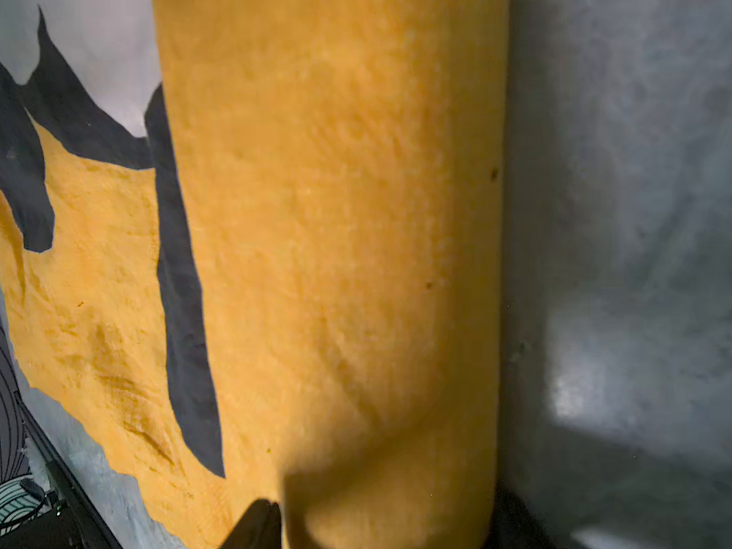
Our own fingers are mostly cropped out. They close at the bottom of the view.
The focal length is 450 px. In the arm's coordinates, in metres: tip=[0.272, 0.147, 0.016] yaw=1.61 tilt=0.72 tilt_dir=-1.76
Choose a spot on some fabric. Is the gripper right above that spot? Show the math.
Fabric: pixel (271, 266)
Spot straight below the gripper: (371, 525)
Error right in the image ≈ -0.021 m
Error up in the image ≈ 0.051 m
Image right, in the arm's axes = (cos(yaw), sin(yaw)) = (cos(1.61), sin(1.61)) = (-0.039, 0.999)
Image up, in the arm's axes = (-sin(yaw), cos(yaw)) = (-0.999, -0.039)
Move = error right × image right + error up × image up = -0.021 × (-0.039, 0.999) + 0.051 × (-0.999, -0.039) = (-0.050, -0.023) m
New position = tip + move = (0.272, 0.147) + (-0.050, -0.023) = (0.222, 0.124) m
Length of the move = √((-0.050)² + (-0.023)²) = 0.055 m
Lined up (within 0.02 m)? 0.055 ≥ 0.02, so no
